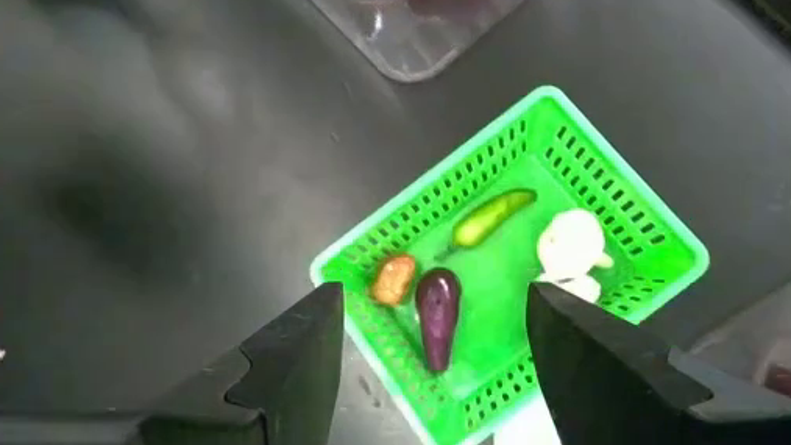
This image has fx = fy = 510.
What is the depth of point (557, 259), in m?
0.261
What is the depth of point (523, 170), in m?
0.296
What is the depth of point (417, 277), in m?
0.294
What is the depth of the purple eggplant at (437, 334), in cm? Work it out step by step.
Actual size ≈ 5.6 cm
Endpoints: (437, 269), (437, 372)
Size in the image = 372 − 269 = 103 px
Depth = focal length × actual size ÷ size in the image = 510 × 5.6 ÷ 103 = 27.7 cm
